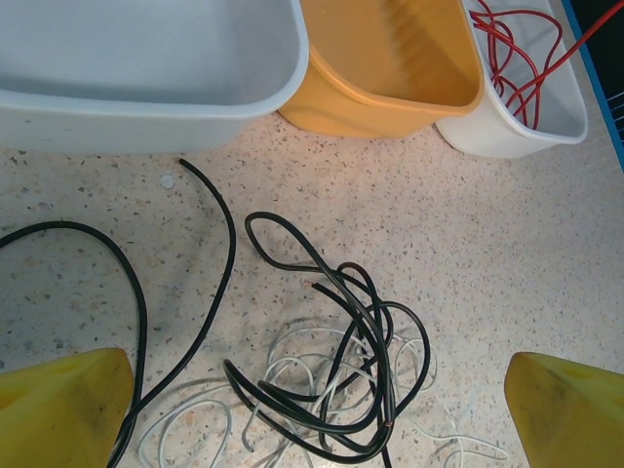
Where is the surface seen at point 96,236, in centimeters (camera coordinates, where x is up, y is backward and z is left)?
(-0.1, -17.4, 10.0)

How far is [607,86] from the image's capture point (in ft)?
2.03

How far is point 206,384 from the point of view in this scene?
0.18m

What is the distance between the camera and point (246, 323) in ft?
0.67

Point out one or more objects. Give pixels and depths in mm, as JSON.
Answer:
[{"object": "speckled table", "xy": [508, 243], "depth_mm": 350}, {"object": "white tray", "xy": [508, 136], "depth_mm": 301}]

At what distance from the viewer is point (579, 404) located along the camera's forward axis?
6.9 centimetres

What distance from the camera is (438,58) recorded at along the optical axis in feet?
0.97

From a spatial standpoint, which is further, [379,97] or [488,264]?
[488,264]

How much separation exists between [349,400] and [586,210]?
40.7 cm

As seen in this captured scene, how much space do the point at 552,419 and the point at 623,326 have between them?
467 mm

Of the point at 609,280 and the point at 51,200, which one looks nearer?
the point at 51,200

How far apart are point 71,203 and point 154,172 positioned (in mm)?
42

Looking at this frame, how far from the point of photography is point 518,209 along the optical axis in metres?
0.38

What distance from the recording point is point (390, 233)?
275 mm

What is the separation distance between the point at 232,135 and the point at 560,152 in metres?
0.44

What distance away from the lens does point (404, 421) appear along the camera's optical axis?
0.24 meters

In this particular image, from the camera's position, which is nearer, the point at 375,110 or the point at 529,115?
the point at 375,110

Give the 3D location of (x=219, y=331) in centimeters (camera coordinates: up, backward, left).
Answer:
(-5.1, -19.5, 4.7)
